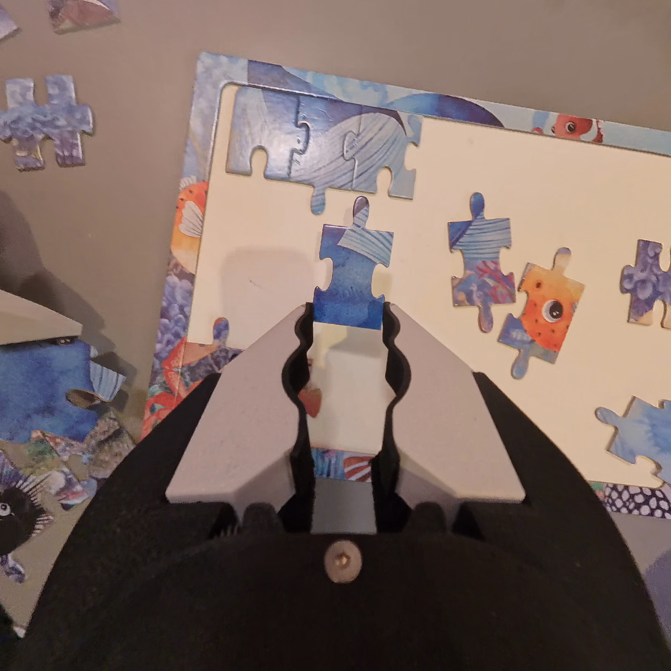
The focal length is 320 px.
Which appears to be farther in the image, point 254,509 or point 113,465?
point 113,465

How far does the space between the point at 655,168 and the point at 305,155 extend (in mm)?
199

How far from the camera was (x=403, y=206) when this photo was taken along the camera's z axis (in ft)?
0.584

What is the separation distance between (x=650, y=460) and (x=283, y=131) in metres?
0.275

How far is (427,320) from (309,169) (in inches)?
4.12

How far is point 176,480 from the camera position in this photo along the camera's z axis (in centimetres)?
6.6

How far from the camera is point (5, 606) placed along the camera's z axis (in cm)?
17.2

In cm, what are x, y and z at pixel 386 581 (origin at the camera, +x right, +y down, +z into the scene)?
(0.8, 3.6, 4.7)

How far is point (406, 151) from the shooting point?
17.8 cm

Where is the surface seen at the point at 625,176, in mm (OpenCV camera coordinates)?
(165, -90, 178)

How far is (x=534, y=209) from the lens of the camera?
178 mm

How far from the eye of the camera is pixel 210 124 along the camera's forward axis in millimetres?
178

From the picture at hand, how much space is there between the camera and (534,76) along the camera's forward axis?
7.03 inches

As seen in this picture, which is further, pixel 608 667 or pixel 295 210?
pixel 295 210

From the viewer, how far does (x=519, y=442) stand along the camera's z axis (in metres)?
0.071

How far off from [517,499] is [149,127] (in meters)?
0.228

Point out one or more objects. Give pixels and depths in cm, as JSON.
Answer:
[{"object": "bench", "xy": [379, 6], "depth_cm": 17.9}]

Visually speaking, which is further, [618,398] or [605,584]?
[618,398]
